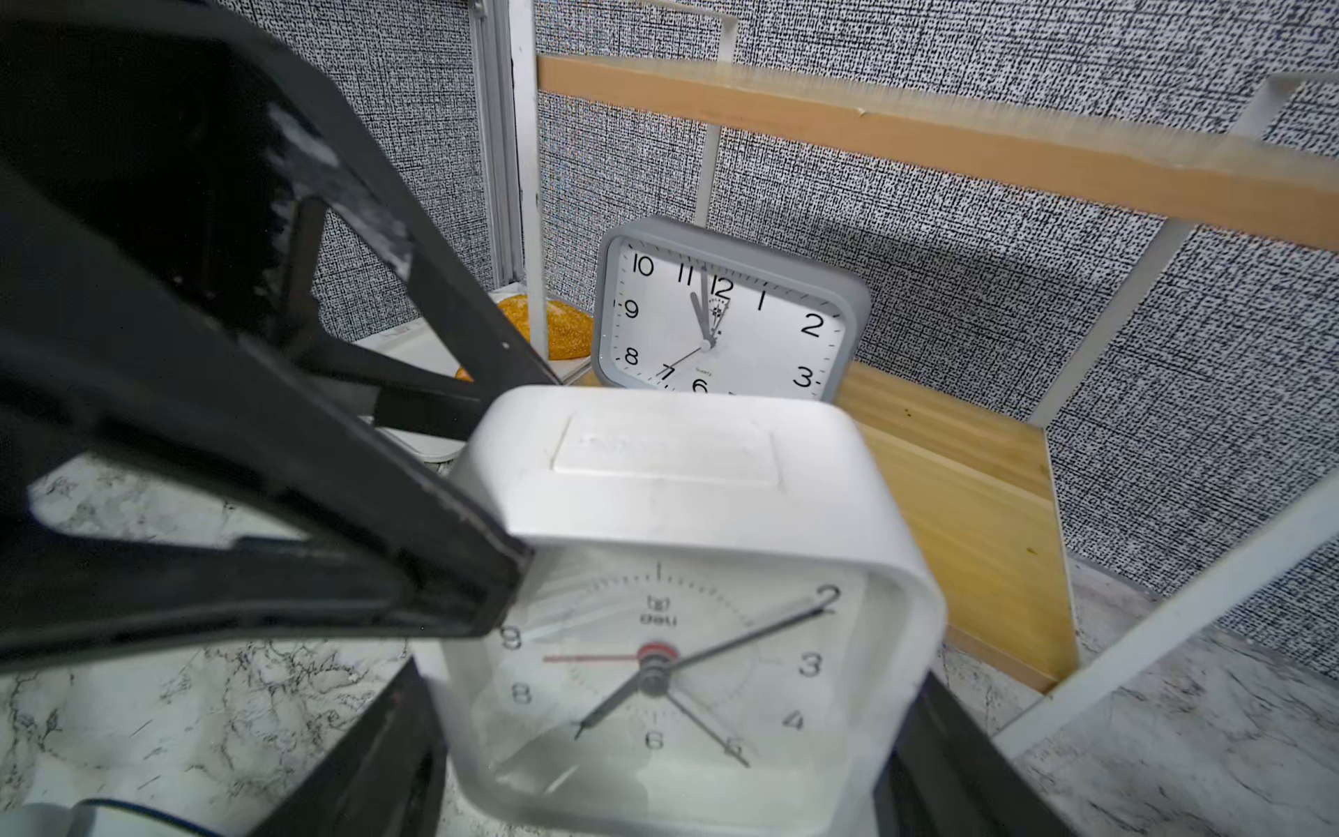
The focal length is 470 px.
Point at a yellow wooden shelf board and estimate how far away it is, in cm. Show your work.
Pixel: (964, 463)
Edges: (925, 387), (1062, 678)
Size in pixels = √((1062 - 925)² + (678 - 387)²) = 322 px
Physical size ≈ 19.7 cm
Distance from the camera = focal length × physical size / size in pixels = 470 × 19.7 / 322 = 28.8 cm
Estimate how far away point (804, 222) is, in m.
0.540
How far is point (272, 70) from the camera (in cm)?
7.1
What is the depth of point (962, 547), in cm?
24.5
